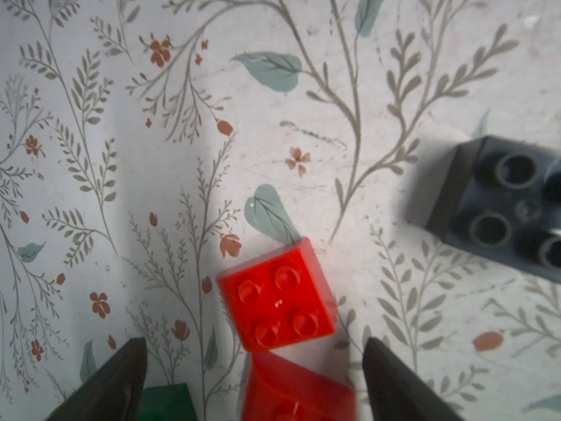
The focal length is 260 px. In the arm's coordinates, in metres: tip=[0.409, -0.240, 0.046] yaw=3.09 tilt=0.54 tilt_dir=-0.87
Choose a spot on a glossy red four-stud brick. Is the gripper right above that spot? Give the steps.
Glossy red four-stud brick: at (275, 300)
Spot straight below the gripper: (259, 337)
Gap right in the picture ≈ 0.006 m
Gap up in the picture ≈ 0.015 m
Picture right, in the arm's axes = (cos(yaw), sin(yaw)) = (cos(3.09), sin(3.09)) = (-0.999, 0.052)
Picture up, in the arm's axes = (-sin(yaw), cos(yaw)) = (-0.052, -0.999)
Move = gap right · picture right + gap up · picture up = 0.006 · (-0.999, 0.052) + 0.015 · (-0.052, -0.999) = (-0.007, -0.015) m
New position = tip + move = (0.409, -0.240) + (-0.007, -0.015) = (0.402, -0.255) m
Length of the move = √((-0.007)² + (-0.015)²) = 0.017 m
Lined up (within 0.02 m)? 0.017 < 0.02, so yes
